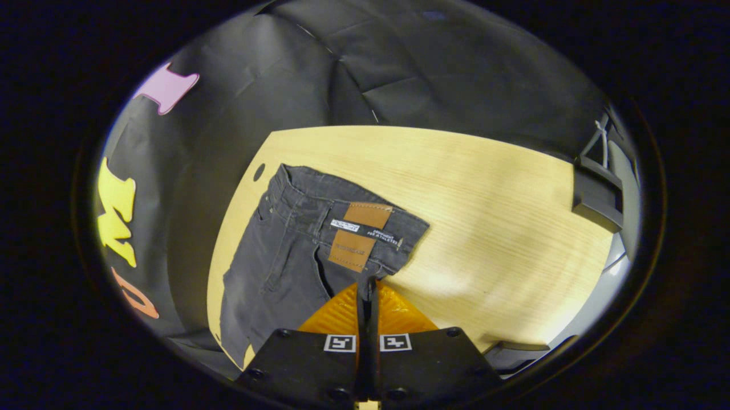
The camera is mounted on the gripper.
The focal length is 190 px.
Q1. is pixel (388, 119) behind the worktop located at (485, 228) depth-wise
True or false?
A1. True

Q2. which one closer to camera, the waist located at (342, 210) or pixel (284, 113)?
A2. The waist located at (342, 210)

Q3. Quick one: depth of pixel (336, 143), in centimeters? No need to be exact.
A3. 25cm

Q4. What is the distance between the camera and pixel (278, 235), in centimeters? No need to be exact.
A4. 23cm

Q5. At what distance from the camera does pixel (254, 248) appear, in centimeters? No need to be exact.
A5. 26cm

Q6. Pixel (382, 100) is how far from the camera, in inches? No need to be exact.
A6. 25in

